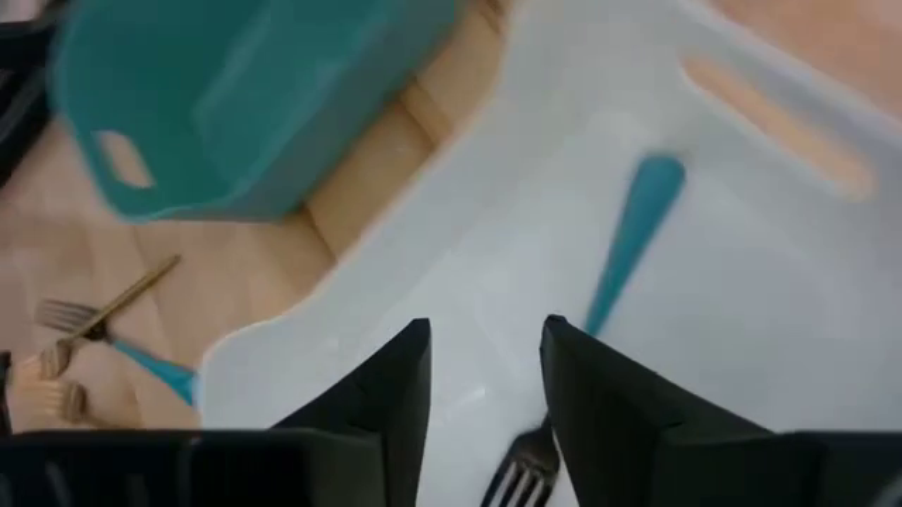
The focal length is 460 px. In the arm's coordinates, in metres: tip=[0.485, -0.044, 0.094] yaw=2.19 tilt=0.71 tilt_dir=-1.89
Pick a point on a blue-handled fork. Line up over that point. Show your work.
Blue-handled fork: pixel (599, 317)
Going straight down, the gripper lands at: (572, 339)
Gap right in the picture ~ 0.012 m
Gap up in the picture ~ 0.008 m
Picture right, in the arm's axes = (cos(yaw), sin(yaw)) = (cos(2.19), sin(2.19)) = (-0.580, 0.814)
Picture up, in the arm's axes = (-sin(yaw), cos(yaw)) = (-0.814, -0.580)
Move = gap right * picture right + gap up * picture up = 0.012 * (-0.580, 0.814) + 0.008 * (-0.814, -0.580) = (-0.013, 0.005) m
New position = tip + move = (0.485, -0.044) + (-0.013, 0.005) = (0.472, -0.039) m
Distance to move = sqrt((-0.013)**2 + 0.005**2) = 0.014 m
Lined up already (within 0.02 m)? 0.014 < 0.02, so yes
